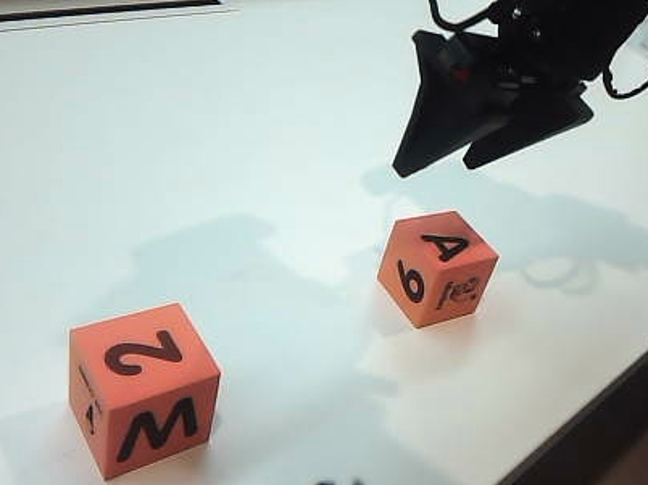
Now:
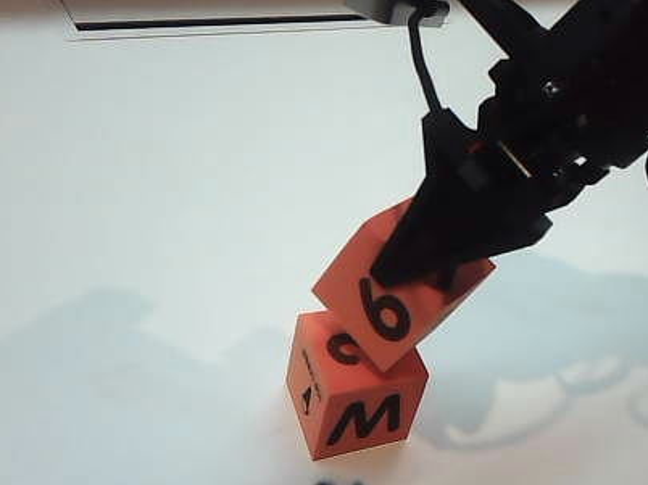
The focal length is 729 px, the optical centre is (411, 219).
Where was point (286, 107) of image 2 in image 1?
[56, 108]
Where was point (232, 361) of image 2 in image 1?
[5, 390]
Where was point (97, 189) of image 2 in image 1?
out of view
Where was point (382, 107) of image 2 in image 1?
[168, 101]
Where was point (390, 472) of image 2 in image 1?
[193, 478]
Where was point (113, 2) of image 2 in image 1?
out of view
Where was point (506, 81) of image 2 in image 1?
moved
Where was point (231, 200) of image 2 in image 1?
out of view
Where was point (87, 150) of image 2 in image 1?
out of view
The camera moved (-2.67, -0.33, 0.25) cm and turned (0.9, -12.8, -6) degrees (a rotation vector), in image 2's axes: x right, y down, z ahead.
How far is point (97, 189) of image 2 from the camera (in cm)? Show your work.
Match in image 1: out of view, so can't triangulate
Estimated depth ≈ 47.0 cm
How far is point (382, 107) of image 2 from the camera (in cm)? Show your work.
Match in image 1: (168, 101)
Lens distortion: small
Without the rotation = (168, 101) rotated by (-0.9, 12.8, 6) degrees = (351, 102)
Shift in x = 351 - 382 = -31 px
Pixels from centre = 351 - 411 = -60 px
Depth = (focal length * move right - pixels from centre * move ahead) / shift = (729 * (-2.67) - (-60) * 0.25) / (-31) = (-1946.43 - (-15)) / (-31) = -1931.43 / (-31) = 62.3 cm
